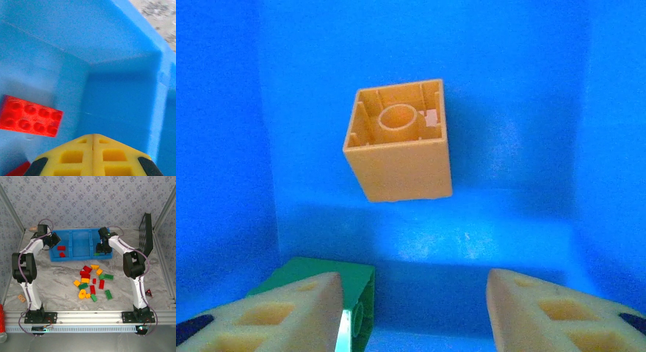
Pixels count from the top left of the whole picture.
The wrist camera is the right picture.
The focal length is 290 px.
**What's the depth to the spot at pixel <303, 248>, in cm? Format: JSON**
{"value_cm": 12.4}

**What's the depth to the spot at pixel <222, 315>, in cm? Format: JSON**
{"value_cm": 6.4}

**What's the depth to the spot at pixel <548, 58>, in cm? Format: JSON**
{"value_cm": 10.0}

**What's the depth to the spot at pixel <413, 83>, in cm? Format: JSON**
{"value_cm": 9.2}

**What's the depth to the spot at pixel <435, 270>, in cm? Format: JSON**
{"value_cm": 11.9}

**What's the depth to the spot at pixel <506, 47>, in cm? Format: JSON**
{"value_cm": 10.1}

